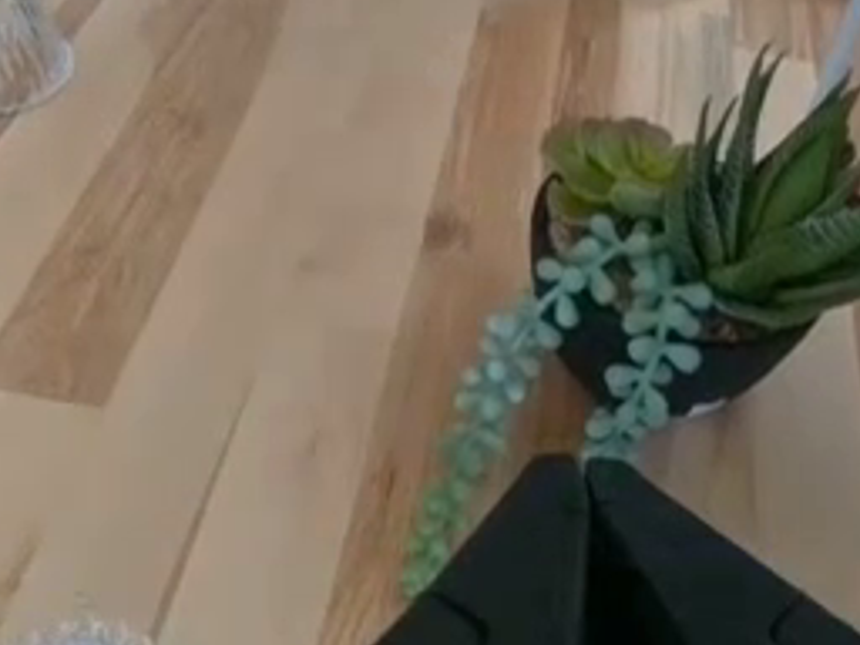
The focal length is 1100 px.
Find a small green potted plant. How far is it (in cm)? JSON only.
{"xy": [703, 243], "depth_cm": 32.5}
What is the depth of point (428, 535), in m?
0.335
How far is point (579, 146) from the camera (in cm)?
36.5
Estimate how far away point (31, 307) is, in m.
0.379
